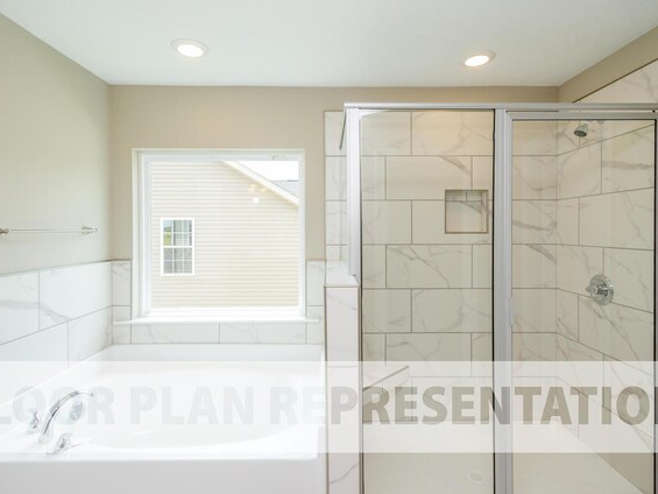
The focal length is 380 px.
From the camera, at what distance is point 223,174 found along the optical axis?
8.31 feet

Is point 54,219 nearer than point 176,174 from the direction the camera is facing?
Yes

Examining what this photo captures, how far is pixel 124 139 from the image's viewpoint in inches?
93.7

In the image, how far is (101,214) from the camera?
2.30 m

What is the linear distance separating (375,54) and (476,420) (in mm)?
1846

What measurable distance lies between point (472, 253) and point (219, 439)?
1.72 m

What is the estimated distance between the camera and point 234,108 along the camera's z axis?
7.82ft

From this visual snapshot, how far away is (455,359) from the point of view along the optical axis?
1706mm

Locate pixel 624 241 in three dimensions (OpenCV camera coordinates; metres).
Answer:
(1.34, -0.02, 1.75)

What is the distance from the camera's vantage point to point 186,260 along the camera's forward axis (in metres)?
2.55

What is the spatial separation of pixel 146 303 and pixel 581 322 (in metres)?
2.49

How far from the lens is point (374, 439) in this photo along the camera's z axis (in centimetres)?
169

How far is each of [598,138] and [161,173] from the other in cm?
245

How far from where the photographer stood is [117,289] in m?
2.41

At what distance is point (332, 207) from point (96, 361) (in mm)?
1682

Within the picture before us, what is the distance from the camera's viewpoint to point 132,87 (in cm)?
236

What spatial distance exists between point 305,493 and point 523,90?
2.54m

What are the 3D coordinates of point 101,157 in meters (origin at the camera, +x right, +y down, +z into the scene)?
(-1.38, -0.54, 2.29)

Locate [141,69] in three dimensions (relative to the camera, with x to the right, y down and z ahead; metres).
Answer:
(-1.06, -1.00, 2.13)

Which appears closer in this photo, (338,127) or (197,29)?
(197,29)
